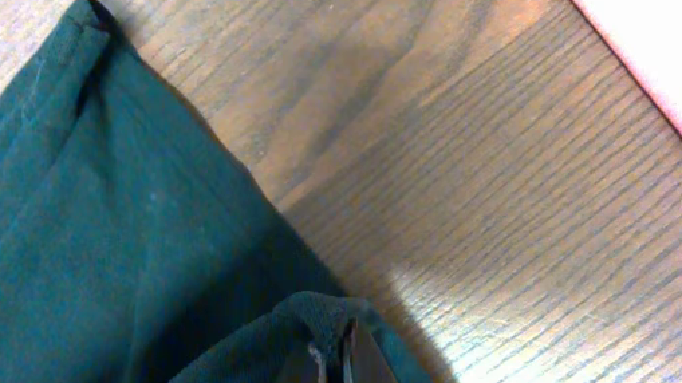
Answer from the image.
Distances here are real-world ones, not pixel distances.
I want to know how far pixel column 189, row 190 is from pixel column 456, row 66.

122 millimetres

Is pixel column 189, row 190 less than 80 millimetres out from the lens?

no

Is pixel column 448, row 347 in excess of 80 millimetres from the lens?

yes

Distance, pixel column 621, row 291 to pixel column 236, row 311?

143 millimetres

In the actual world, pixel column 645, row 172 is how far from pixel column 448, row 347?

95 millimetres

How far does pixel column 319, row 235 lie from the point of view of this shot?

177 millimetres

